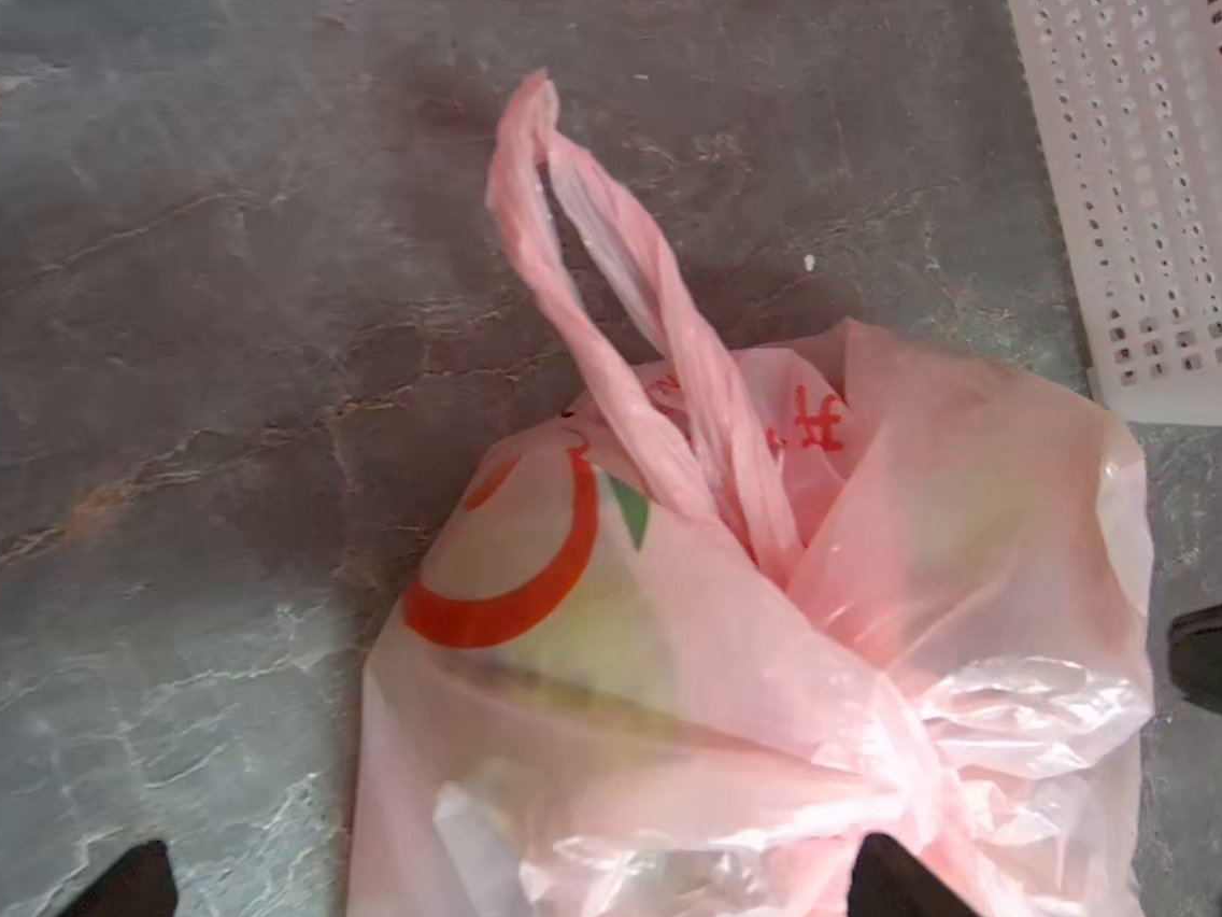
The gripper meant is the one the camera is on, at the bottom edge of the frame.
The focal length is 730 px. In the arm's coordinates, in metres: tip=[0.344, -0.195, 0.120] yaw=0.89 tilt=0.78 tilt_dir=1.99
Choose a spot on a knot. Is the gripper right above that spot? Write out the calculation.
Knot: at (923, 774)
Going straight down, the gripper lands at: (328, 757)
Gap right in the picture: about 0.087 m
Gap up in the picture: about 0.006 m (as if seen from straight overhead; perspective puts the point's pixel below the landing spot)
Picture right, in the arm's axes = (cos(yaw), sin(yaw)) = (cos(0.89), sin(0.89)) = (0.629, 0.777)
Picture up, in the arm's axes = (-sin(yaw), cos(yaw)) = (-0.777, 0.629)
Move = gap right * picture right + gap up * picture up = 0.087 * (0.629, 0.777) + 0.006 * (-0.777, 0.629) = (0.050, 0.071) m
New position = tip + move = (0.344, -0.195) + (0.050, 0.071) = (0.394, -0.124) m
Distance to move = sqrt(0.050^2 + 0.071^2) = 0.087 m
Lined up (within 0.02 m)? 0.087 >= 0.02, so no
